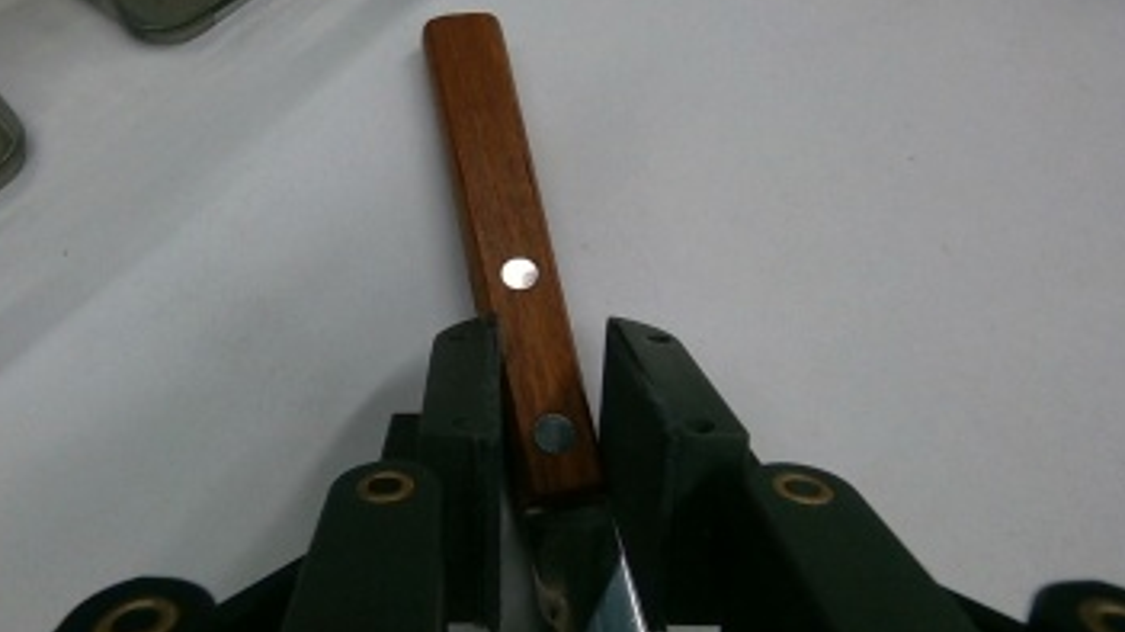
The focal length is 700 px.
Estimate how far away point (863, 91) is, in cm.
14.5
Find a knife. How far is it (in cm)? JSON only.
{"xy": [588, 598], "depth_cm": 8.2}
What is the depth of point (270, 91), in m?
0.14
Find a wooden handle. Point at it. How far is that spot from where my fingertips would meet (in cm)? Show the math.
Where the fingertips would meet: pixel (553, 373), depth ≈ 11.2 cm
Wooden handle: pixel (511, 264), depth ≈ 9.9 cm
Forward = object depth - fingertip depth = 9.9 - 11.2 = -1.3 cm
Right of the fingertips ≈ -0.7 cm
Down from the fingertips ≈ -1.6 cm
Straight-line distance = √(forward² + right² + down²) = √((-1.3)² + (-0.7)² + (-1.6)²) = 2.2 cm
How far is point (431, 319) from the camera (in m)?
0.12
